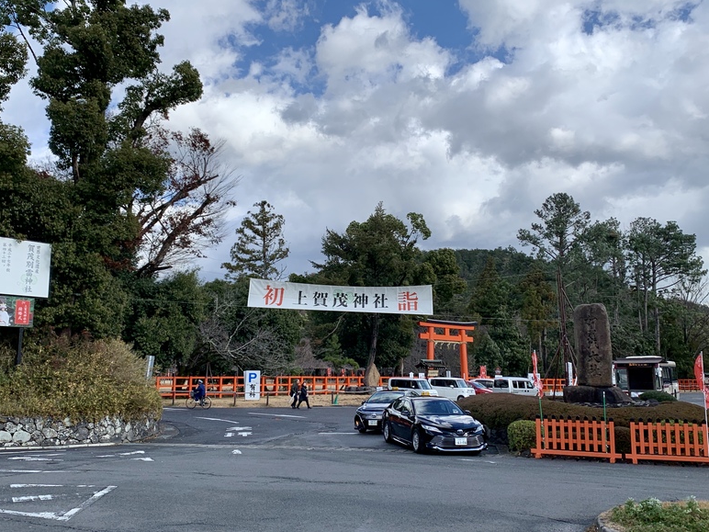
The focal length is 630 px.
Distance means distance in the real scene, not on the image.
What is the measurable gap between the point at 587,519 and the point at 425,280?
147 feet

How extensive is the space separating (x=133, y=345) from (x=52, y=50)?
47.4 ft

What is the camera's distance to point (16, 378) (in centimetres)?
1871

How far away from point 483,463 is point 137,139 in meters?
21.2

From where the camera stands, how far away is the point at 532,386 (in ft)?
120

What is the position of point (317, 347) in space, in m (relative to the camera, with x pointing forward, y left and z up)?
(58.03, 3.43, -7.55)

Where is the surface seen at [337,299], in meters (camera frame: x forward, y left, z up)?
(39.91, 1.08, -2.16)

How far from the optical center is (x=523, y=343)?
59.8 metres

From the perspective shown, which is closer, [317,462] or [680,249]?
[317,462]

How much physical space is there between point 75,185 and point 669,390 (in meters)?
44.7

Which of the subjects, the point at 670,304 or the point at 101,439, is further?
the point at 670,304

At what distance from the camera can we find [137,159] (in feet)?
76.0

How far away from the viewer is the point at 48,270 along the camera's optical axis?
69.4 ft

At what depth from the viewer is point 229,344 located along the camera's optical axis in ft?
140

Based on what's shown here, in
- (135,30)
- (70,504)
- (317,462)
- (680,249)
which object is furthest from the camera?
(680,249)

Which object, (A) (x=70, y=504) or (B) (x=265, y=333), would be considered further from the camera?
(B) (x=265, y=333)

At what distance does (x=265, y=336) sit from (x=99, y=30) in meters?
24.4

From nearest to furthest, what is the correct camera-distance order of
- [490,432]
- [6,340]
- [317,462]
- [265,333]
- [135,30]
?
[317,462] → [490,432] → [6,340] → [135,30] → [265,333]

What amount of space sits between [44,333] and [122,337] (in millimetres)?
9801

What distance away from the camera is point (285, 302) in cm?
3815

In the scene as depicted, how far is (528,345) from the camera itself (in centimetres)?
6017

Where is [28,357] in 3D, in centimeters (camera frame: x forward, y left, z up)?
(2044, 1062, -299)

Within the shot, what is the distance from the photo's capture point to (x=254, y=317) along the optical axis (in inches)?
1720
